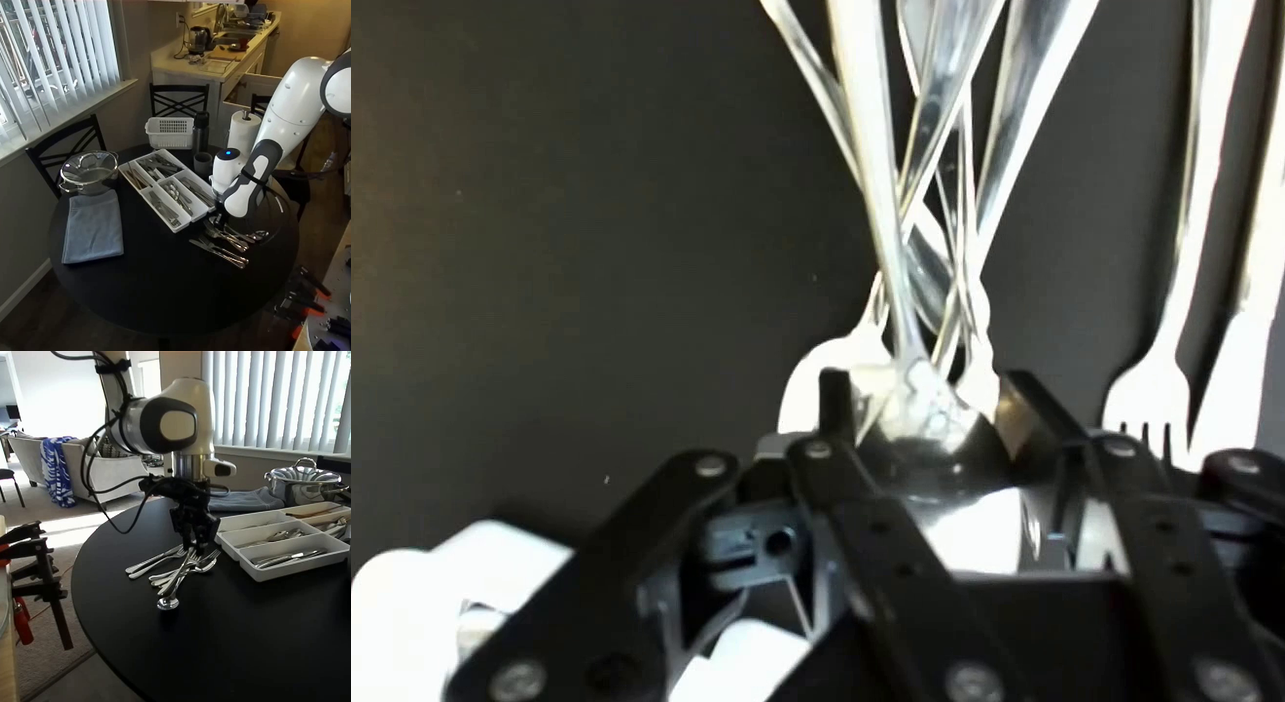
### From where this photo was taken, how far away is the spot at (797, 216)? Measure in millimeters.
204 millimetres

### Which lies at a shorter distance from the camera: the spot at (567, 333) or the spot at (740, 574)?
The spot at (740, 574)

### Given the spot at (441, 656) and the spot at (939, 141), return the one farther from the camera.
The spot at (441, 656)

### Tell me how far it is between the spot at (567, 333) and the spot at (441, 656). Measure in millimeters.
132 millimetres

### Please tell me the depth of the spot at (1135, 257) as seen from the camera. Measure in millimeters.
204 millimetres

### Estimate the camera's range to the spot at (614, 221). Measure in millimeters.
206 millimetres

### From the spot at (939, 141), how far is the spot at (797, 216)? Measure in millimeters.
44 millimetres

